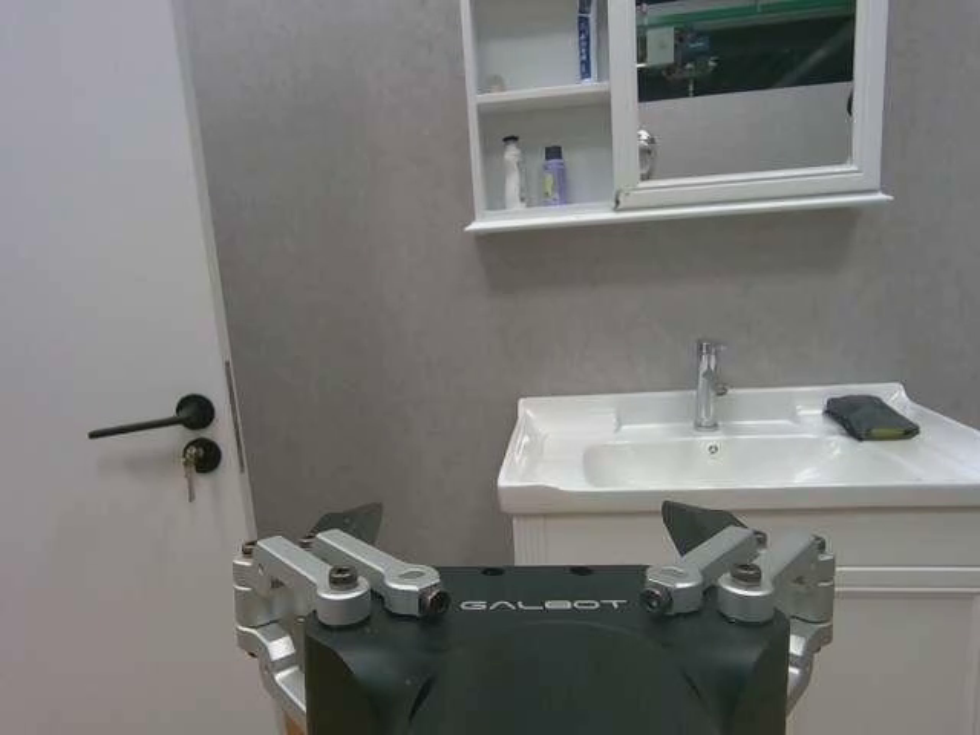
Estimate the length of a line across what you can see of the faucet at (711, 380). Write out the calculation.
Physical size ≈ 18.5 cm
Opposite edges: (710, 431), (713, 341)
Size in the image = √((713 - 710)² + (431 - 341)²) = 90 px
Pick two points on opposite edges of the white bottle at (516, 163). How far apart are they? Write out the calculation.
Physical size ≈ 13.9 cm
Opposite edges: (516, 137), (516, 209)
Size in the image = 209 - 137 = 72 px
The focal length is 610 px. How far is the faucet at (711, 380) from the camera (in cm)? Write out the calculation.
Depth = focal length · physical size / size in the image = 610 · 18.5 / 90 = 125.4 cm
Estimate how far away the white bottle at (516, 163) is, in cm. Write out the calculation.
Depth = focal length · physical size / size in the image = 610 · 13.9 / 72 = 117.8 cm
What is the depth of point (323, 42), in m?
1.21
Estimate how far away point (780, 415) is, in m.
1.23
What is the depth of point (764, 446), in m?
1.14
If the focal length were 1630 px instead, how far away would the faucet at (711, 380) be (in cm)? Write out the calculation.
Depth = focal length · physical size / size in the image = 1630 · 18.5 / 90 = 335.1 cm
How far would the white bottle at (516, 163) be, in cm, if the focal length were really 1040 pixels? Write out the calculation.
Depth = focal length · physical size / size in the image = 1040 · 13.9 / 72 = 200.8 cm
